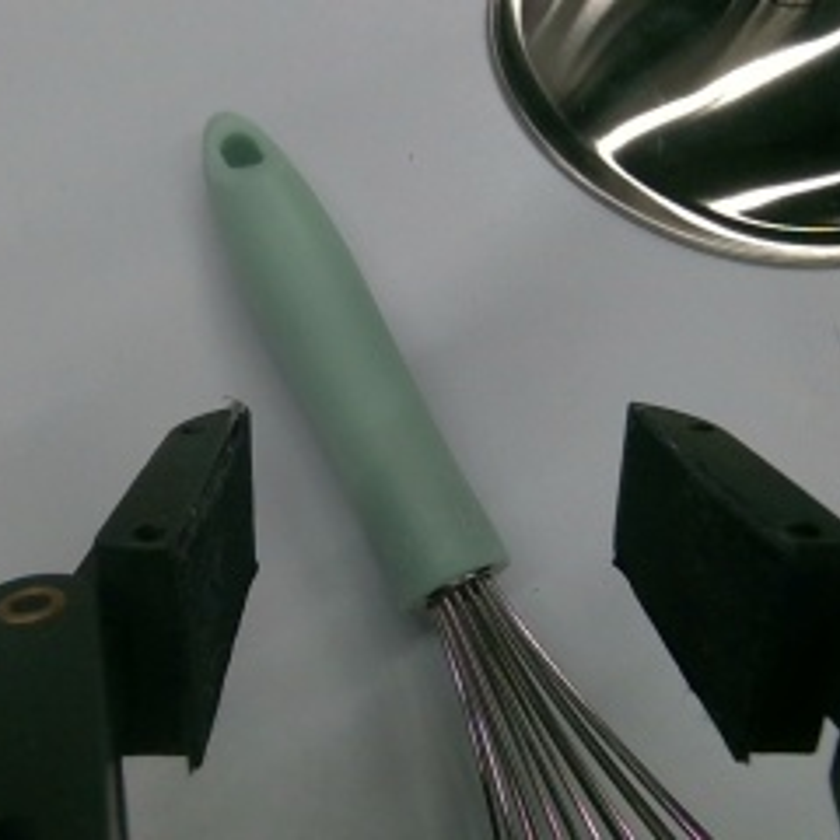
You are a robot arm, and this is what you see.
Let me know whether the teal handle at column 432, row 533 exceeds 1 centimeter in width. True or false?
True.

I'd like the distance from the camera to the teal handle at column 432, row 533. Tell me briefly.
Along the camera's viewing axis, the teal handle at column 432, row 533 is 0.136 meters out.

